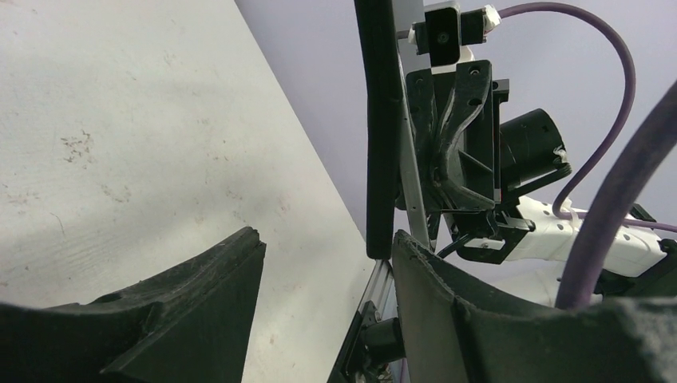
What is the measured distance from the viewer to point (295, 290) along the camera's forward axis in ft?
1.519

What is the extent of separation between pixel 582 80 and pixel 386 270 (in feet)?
1.861

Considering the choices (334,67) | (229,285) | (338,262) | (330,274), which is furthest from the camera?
(334,67)

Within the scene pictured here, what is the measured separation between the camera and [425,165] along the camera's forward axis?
0.537 feet

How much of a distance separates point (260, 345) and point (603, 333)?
1.227 feet

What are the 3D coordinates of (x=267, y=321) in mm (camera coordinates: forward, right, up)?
(389, -78, -141)

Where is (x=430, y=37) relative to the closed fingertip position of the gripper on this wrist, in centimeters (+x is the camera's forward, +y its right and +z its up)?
(10.9, 7.6, 13.6)

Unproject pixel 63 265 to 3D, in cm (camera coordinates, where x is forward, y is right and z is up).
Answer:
(23.6, -18.9, -4.8)

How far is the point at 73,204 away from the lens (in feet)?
0.854

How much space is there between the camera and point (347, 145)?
0.799 meters

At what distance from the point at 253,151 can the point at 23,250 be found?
0.339 m

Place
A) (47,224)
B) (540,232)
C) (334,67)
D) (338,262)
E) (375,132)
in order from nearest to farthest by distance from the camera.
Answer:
(375,132) < (47,224) < (540,232) < (338,262) < (334,67)

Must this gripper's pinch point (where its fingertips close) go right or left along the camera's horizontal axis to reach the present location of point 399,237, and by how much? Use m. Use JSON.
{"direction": "right", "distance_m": 0.029}

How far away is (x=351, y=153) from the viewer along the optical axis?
800 millimetres

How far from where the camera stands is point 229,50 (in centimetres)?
61.8

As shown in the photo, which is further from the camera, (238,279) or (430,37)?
(430,37)

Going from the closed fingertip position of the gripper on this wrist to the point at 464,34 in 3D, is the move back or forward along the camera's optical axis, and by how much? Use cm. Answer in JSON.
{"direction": "forward", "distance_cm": 11.0}

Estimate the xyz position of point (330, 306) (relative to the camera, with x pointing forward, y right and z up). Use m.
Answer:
(0.521, -0.010, -0.168)

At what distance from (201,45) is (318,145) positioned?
0.344 meters

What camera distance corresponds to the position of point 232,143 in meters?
0.492

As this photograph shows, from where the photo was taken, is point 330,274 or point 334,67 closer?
point 330,274

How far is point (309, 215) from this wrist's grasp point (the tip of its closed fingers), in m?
0.452

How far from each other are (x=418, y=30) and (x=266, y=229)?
0.312 m

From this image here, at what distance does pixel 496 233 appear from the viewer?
0.327 metres

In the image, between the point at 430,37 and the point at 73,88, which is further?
the point at 73,88

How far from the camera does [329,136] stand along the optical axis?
0.804m

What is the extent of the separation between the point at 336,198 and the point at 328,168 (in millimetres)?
100
